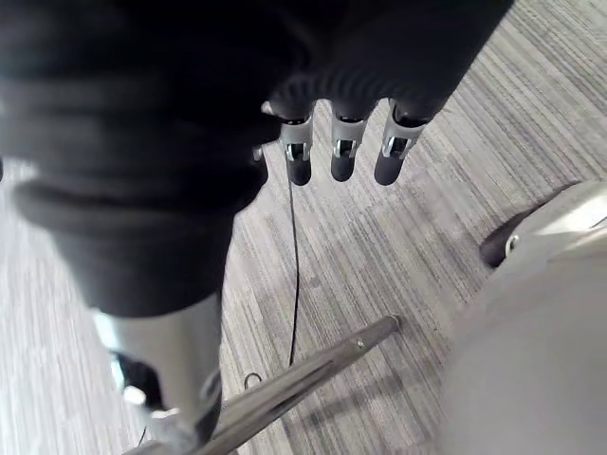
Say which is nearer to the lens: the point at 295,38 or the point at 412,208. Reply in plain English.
Weighing the point at 295,38 against the point at 412,208 for camera distance, the nearer is the point at 295,38.
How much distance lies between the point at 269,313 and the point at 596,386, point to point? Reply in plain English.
Going straight from the point at 269,313 to the point at 596,386 covers 67.3 cm.
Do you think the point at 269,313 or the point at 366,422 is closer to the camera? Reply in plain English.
Between the point at 269,313 and the point at 366,422, the one more in the foreground is the point at 366,422.
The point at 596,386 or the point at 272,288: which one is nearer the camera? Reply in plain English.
In the depth comparison of the point at 596,386 and the point at 272,288, the closer one is the point at 596,386.
